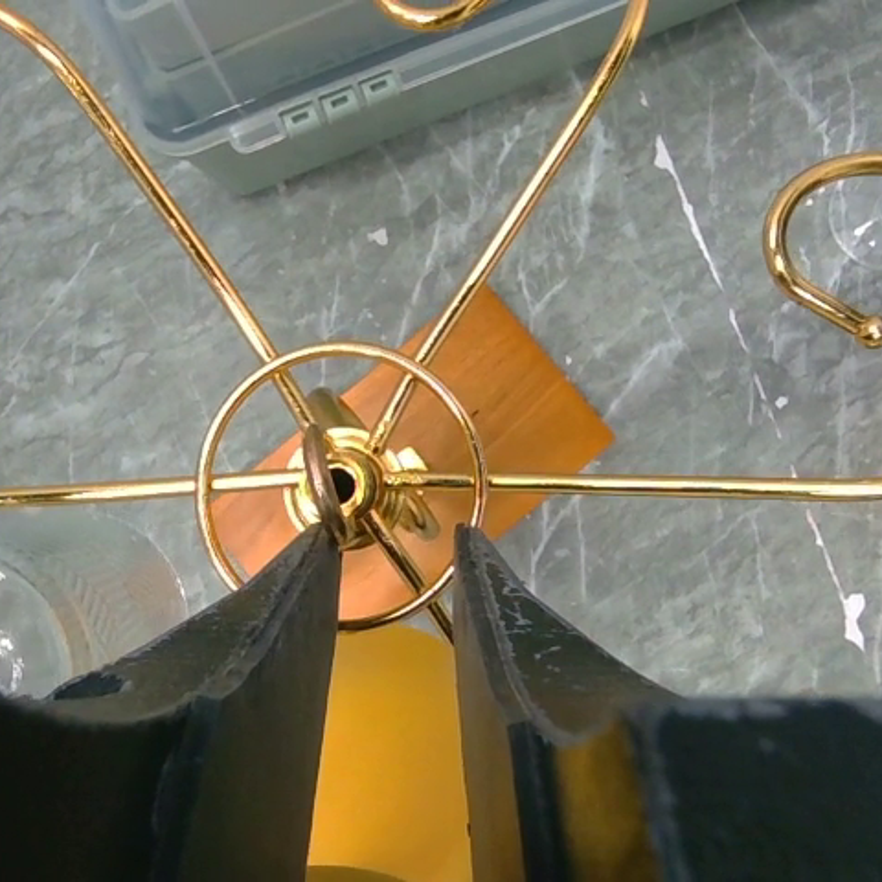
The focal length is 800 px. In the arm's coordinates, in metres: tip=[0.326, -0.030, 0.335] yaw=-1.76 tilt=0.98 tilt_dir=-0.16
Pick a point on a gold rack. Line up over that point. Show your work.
Gold rack: at (377, 482)
Where the gripper would land: (395, 538)
Error right in the picture ~ -0.003 m
Error up in the picture ~ 0.012 m
Picture right, in the arm's axes = (cos(yaw), sin(yaw)) = (cos(-1.76), sin(-1.76)) = (-0.188, -0.982)
Picture up, in the arm's axes = (-sin(yaw), cos(yaw)) = (0.982, -0.188)
Move = error right * picture right + error up * picture up = -0.003 * (-0.188, -0.982) + 0.012 * (0.982, -0.188) = (0.012, 0.001) m
New position = tip + move = (0.326, -0.030) + (0.012, 0.001) = (0.338, -0.029) m
Distance to move = sqrt(0.012**2 + 0.001**2) = 0.012 m
Already lined up (within 0.02 m)? 0.012 < 0.02, so yes
